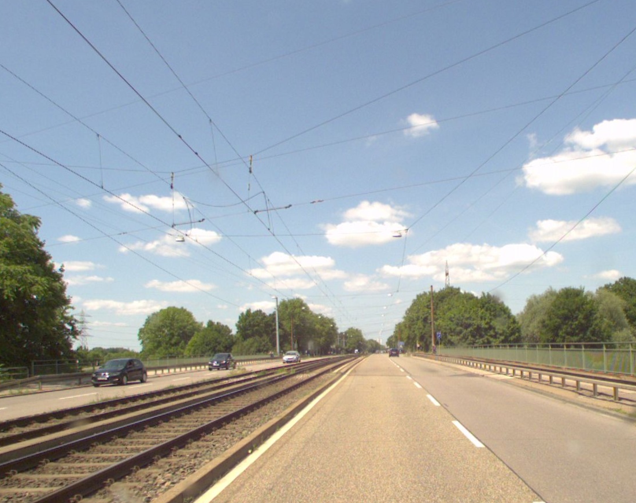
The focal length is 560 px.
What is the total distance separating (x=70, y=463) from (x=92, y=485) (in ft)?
6.80

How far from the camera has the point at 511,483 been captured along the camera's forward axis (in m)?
5.70

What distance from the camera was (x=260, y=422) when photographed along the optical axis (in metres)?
10.6

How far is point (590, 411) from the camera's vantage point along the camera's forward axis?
1224 centimetres

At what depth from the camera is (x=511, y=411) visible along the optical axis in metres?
12.2

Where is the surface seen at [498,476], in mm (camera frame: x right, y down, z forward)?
(2109, 2552, 6002)

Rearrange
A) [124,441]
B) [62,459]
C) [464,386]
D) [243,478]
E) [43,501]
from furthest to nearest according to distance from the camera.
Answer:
[464,386] → [124,441] → [62,459] → [243,478] → [43,501]

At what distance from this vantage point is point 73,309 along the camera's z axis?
4358 centimetres

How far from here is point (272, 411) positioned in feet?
39.2

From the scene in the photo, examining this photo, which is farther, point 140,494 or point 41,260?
point 41,260

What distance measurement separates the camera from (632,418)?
409 inches

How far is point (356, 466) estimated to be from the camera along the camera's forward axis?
6.92 metres

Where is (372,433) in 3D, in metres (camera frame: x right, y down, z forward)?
(0.99, 3.16, 9.44)

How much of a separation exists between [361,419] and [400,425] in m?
1.24

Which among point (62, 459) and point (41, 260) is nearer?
point (62, 459)

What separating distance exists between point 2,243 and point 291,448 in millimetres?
29095

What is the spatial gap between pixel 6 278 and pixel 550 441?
29788mm

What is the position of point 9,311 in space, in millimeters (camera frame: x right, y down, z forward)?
(-17418, 3631, 34197)

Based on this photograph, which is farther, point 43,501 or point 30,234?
point 30,234

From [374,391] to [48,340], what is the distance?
30373mm

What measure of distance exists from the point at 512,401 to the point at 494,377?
9696 mm

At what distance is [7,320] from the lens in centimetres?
3792

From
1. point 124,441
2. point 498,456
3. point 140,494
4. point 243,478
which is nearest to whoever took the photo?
point 140,494
